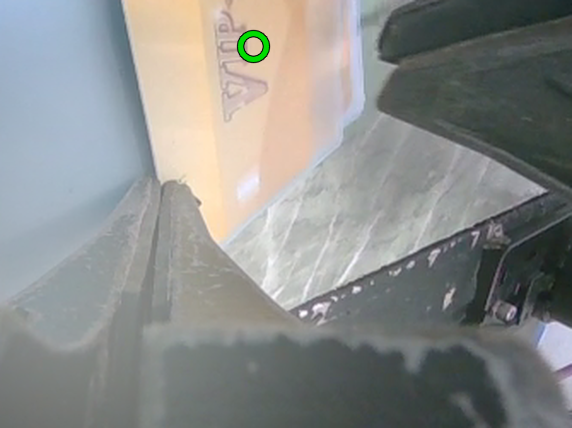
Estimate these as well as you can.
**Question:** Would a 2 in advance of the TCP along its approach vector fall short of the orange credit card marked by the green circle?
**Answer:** no

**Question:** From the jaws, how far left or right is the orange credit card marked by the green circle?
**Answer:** right by 0.5 in

